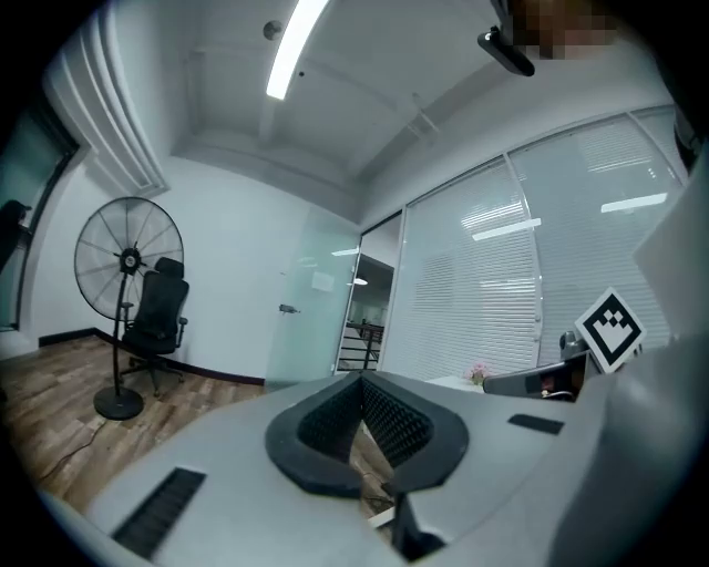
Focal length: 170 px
Please tell me the depth of the spot at [257, 351] as seen from the camera. (Unit: feet) Leave out the unit.
5.3

checking depth order, the spot at [474, 176] or the spot at [370, 234] nearer the camera?
spot at [474, 176]

Find the distance between the spot at [445, 268] and the camera. (Unit: feet) Leave out the unit.
3.7

the spot at [219, 330] further from lens than the spot at [258, 143]
Return a boolean.
false

Guess how far the spot at [367, 220] is from the lens. (Unit: feet) Leave out the unit.
7.6

Report the point-to-point distance between the spot at [474, 176] and the spot at [370, 234]. (Unit: feet) Leave out the unit.
5.0

